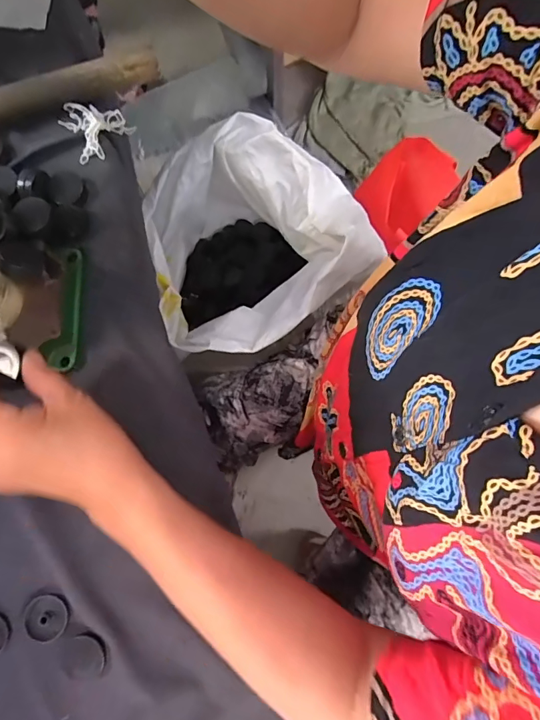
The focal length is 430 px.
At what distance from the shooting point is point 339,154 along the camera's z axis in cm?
98.8

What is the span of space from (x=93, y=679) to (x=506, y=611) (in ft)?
0.999

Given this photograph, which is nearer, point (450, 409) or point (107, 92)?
point (450, 409)

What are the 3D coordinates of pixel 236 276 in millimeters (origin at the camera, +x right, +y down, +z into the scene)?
(-53, -131, 674)

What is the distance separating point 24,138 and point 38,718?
508 millimetres

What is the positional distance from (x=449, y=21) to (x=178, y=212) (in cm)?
44.7

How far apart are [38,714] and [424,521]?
0.330 m

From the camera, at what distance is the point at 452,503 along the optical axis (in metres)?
0.239

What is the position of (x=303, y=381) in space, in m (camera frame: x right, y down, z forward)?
(0.036, 0.023, 0.474)

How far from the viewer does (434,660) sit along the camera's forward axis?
24.9 centimetres

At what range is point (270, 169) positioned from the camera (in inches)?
22.02

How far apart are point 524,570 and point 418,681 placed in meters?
0.097

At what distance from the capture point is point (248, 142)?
21.53 inches

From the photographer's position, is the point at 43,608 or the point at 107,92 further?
the point at 107,92

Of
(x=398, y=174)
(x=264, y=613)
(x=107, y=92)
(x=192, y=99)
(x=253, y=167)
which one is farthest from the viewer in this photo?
(x=192, y=99)

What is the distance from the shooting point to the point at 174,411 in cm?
36.2

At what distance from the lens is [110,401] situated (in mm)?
373

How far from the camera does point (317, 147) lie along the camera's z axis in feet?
3.299

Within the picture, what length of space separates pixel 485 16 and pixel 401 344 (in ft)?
0.575

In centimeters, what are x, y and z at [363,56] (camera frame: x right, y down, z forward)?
(6.2, -20.2, 28.6)

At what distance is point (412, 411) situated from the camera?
0.932ft

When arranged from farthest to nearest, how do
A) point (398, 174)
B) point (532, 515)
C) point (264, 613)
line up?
point (398, 174) > point (264, 613) > point (532, 515)

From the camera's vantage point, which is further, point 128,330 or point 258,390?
point 258,390
